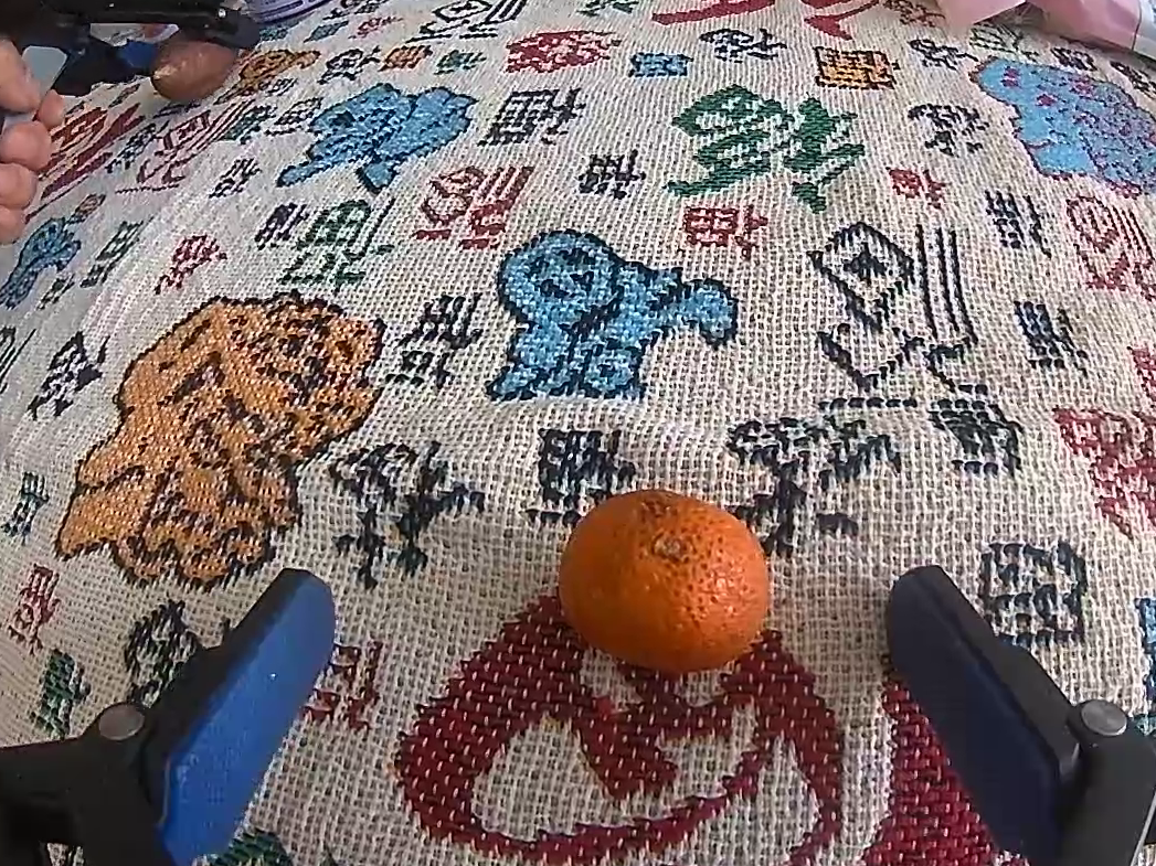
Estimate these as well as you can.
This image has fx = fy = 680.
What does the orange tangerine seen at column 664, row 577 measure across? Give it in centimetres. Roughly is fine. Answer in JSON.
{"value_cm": 3}
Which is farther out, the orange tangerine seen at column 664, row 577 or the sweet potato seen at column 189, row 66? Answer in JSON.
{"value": "sweet potato"}
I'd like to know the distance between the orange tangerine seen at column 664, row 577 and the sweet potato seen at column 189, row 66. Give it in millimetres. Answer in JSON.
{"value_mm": 325}
